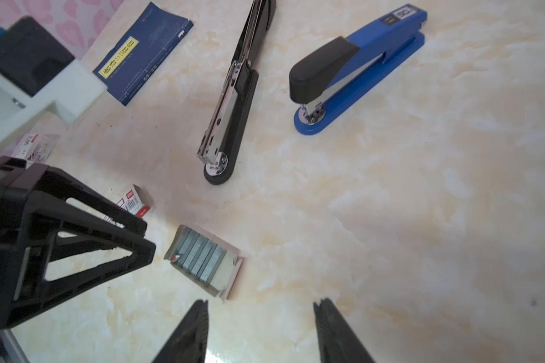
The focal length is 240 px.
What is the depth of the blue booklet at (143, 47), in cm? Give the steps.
Actual size ≈ 18.2 cm
Edges: (108, 90), (172, 13)
Apparent size = √((172 - 108)² + (90 - 13)²) = 100 px
Depth = focal length × actual size / apparent size = 240 × 18.2 / 100 = 43.7 cm
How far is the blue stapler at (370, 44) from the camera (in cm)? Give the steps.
Actual size ≈ 14.2 cm
Edges: (300, 104), (416, 7)
Apparent size = √((416 - 300)² + (104 - 7)²) = 151 px
Depth = focal length × actual size / apparent size = 240 × 14.2 / 151 = 22.6 cm
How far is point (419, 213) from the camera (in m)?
0.191
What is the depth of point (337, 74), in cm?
21.5
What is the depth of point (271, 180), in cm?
25.2
